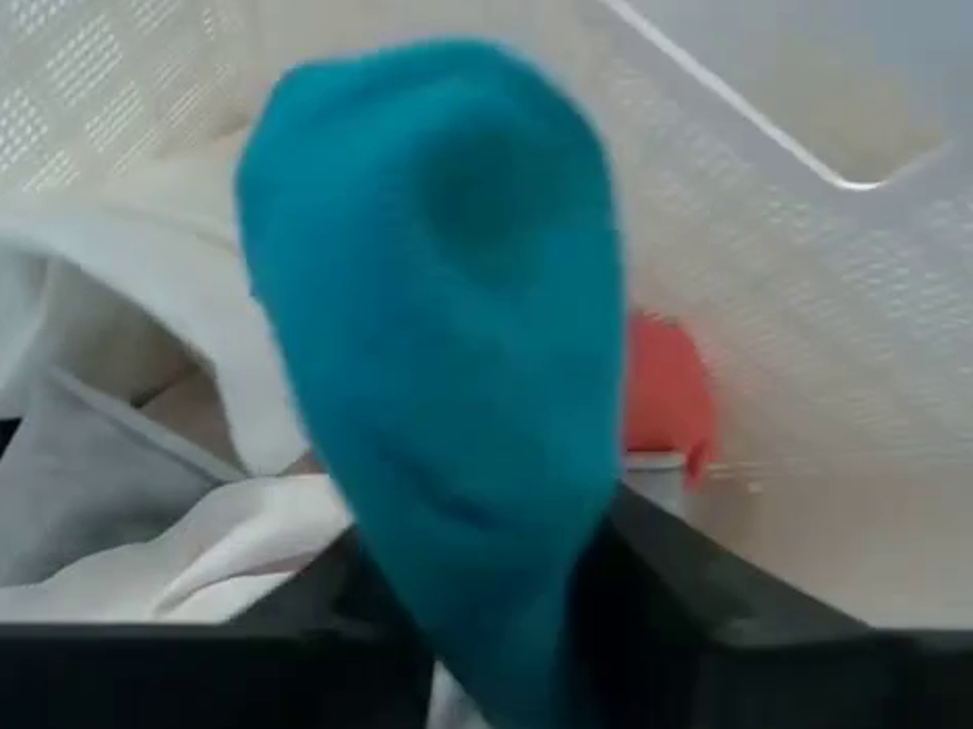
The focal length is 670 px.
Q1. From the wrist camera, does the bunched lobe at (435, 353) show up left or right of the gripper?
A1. Confirmed: left.

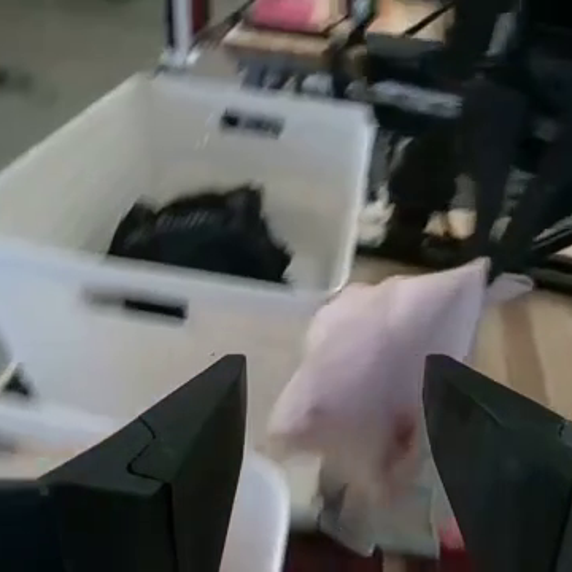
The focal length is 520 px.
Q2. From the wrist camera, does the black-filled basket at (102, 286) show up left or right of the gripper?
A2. Confirmed: left.

